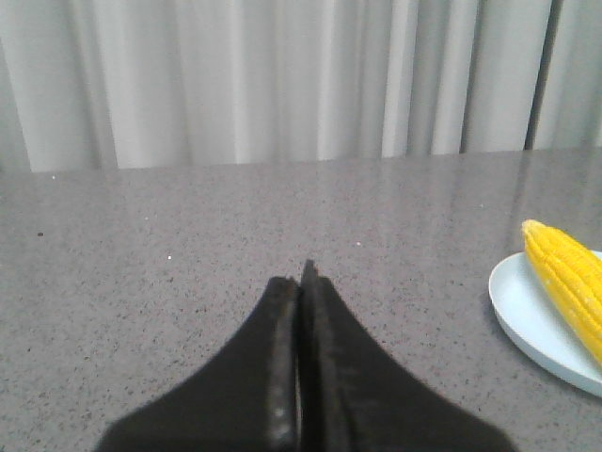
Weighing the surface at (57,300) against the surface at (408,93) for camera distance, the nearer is the surface at (57,300).
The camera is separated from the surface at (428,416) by 6.3 cm.
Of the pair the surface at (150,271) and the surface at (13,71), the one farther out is the surface at (13,71).
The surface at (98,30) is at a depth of 64.3 cm.
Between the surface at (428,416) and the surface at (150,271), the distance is 42.4 cm.
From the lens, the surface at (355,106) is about 73.3 cm away.
